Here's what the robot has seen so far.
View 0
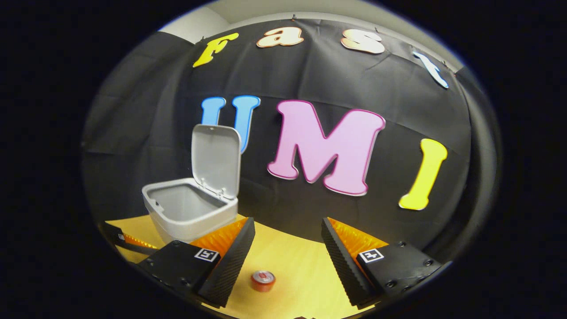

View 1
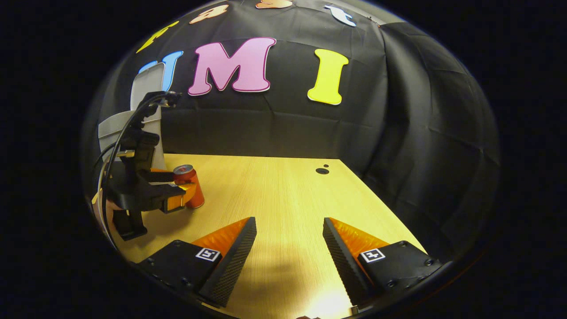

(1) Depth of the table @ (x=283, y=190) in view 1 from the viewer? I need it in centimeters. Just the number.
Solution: 42
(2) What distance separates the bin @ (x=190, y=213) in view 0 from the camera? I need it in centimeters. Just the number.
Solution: 37
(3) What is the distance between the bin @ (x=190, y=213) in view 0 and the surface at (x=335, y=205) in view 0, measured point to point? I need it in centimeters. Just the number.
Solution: 50
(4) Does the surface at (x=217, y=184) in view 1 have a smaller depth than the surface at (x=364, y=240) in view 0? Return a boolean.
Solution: False
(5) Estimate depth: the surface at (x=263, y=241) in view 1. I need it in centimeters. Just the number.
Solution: 24
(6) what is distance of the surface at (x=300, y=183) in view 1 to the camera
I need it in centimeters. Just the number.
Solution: 47
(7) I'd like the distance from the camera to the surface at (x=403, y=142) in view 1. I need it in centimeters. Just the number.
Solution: 50
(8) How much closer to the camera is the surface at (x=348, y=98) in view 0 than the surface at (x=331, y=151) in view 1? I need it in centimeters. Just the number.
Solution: 31
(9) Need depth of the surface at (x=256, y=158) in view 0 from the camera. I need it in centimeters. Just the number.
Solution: 51
